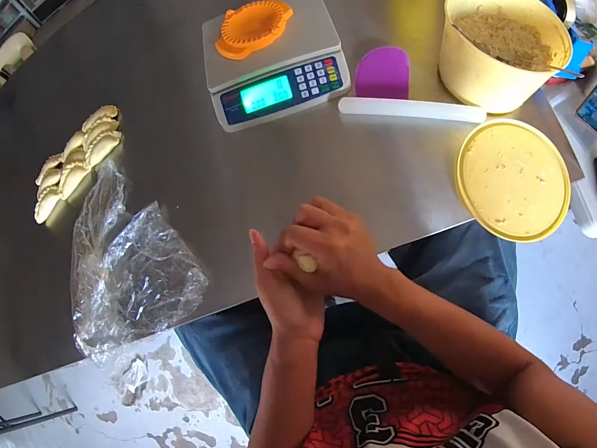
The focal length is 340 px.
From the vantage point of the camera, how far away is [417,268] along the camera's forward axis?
541 millimetres

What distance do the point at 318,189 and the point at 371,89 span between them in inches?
43.53

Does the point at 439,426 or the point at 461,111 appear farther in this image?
the point at 461,111

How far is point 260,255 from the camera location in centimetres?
33.9

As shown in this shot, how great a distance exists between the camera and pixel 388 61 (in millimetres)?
486

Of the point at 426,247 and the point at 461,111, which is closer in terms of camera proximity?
the point at 461,111

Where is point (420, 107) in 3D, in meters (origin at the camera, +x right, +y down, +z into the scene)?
(0.178, -0.182, 0.469)

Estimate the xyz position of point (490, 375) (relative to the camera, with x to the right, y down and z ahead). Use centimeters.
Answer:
(22.1, 18.0, 32.1)

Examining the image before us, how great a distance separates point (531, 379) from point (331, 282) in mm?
261

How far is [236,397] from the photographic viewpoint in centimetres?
49.6

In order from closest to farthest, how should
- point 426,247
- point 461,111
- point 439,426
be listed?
point 439,426 → point 461,111 → point 426,247

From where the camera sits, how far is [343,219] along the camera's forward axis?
1.097 feet

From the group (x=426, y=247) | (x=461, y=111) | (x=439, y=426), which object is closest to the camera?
(x=439, y=426)

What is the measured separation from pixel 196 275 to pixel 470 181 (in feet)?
1.395

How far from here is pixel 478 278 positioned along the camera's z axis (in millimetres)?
447

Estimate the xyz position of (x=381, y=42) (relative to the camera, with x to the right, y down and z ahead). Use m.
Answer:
(0.148, -0.374, 0.602)

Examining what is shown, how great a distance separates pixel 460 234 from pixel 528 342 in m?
1.023

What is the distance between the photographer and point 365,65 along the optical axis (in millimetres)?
497

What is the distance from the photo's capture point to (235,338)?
0.528 meters

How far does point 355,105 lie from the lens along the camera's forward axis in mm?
486

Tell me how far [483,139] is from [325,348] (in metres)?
0.404

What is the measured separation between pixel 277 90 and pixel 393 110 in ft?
0.605
